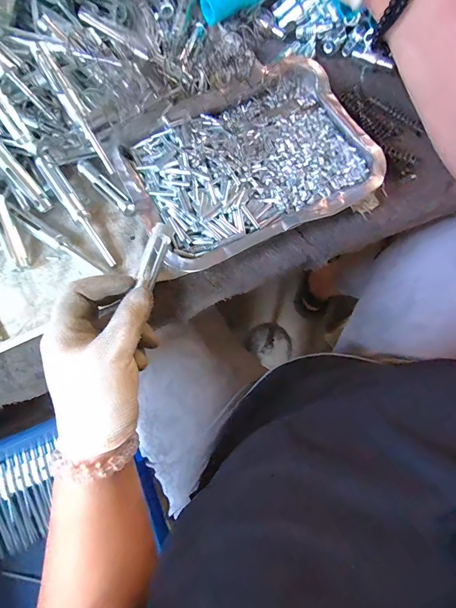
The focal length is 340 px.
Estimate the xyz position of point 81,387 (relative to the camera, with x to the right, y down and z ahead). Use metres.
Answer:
(-0.102, 0.058, 0.235)

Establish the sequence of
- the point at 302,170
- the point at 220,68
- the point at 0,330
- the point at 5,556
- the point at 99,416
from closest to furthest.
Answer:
the point at 99,416
the point at 0,330
the point at 302,170
the point at 220,68
the point at 5,556

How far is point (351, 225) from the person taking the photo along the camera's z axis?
1.181ft

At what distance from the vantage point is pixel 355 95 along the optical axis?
1.322 ft

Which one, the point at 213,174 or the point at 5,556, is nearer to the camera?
the point at 213,174

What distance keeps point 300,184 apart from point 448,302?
0.891 feet

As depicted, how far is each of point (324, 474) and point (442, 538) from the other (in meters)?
0.067

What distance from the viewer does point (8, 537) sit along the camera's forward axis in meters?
0.526

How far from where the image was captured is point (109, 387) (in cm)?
23.2

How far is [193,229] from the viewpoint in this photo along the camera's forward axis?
13.13 inches

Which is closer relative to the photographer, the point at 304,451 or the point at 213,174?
the point at 304,451

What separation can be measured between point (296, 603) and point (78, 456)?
6.31 inches

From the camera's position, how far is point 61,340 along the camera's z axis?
24.3 centimetres

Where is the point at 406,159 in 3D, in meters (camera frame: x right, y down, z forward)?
(0.200, -0.162, 0.376)

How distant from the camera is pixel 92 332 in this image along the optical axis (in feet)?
0.848

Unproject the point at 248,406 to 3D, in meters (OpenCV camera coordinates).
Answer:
(0.025, 0.123, 0.404)

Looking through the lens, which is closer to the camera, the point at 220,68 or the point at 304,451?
the point at 304,451

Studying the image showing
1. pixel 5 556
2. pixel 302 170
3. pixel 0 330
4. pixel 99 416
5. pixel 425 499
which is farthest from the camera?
pixel 5 556

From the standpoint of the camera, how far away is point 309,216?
13.27 inches

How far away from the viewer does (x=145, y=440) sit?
43.8 centimetres

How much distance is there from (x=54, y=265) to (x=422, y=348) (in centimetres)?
46.5

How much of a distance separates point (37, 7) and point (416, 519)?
1.835 feet

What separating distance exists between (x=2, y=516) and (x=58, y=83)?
61.2cm
